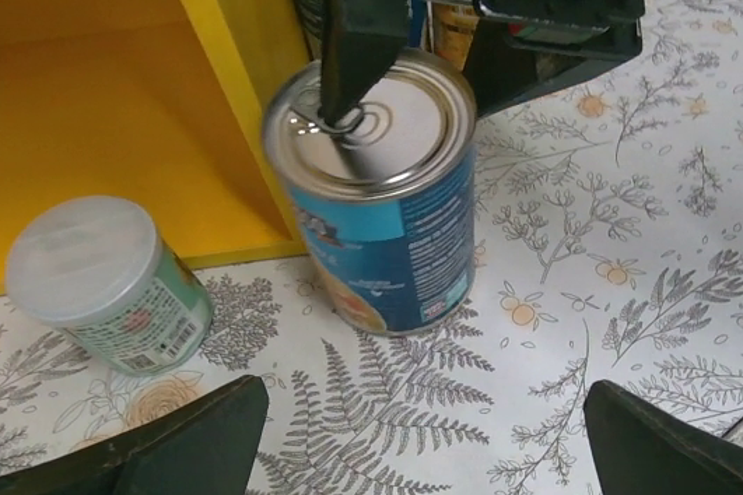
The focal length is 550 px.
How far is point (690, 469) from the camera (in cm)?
9.1
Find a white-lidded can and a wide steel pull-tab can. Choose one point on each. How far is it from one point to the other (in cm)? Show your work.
White-lidded can: at (91, 269), depth ~ 23.8 cm
Wide steel pull-tab can: at (381, 189), depth ~ 19.4 cm
Difference in the image plane ~ 13.4 cm
Depth difference = 23.8 - 19.4 = 4.4 cm
Total distance = sqrt(difference in the image plane**2 + depth difference**2) = sqrt(13.4**2 + 4.4**2) = 14.1 cm
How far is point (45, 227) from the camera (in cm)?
24.9
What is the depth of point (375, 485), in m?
0.255
